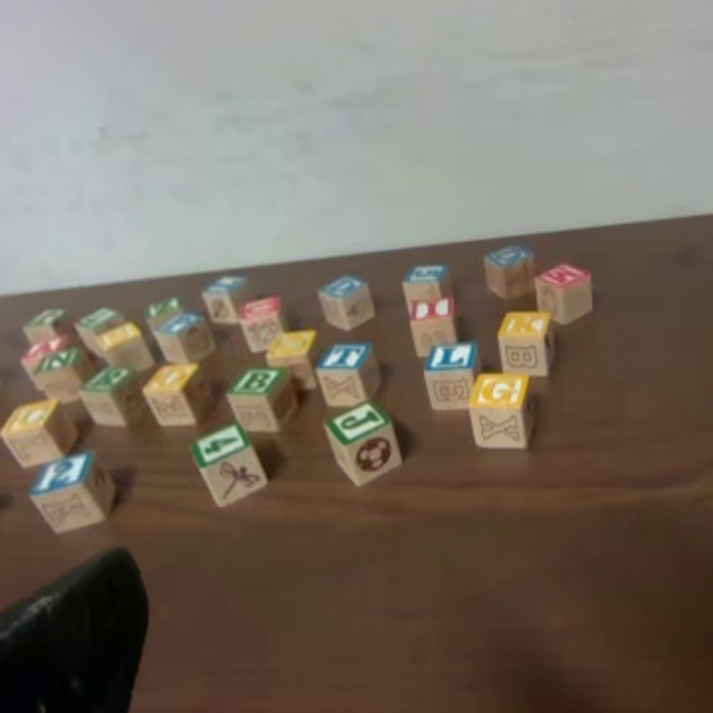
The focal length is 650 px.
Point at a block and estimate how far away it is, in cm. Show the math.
Position in the image: (359, 428)
Opposite edges: (349, 410), (381, 473)
Size in the image = √((381 − 349)² + (473 − 410)²) = 71 px
Real size ≈ 3.9 cm
Depth = focal length × real size ÷ size in the image = 650 × 3.9 ÷ 71 = 35.7 cm
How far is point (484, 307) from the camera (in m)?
0.50
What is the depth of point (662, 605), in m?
0.26
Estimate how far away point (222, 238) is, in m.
0.64
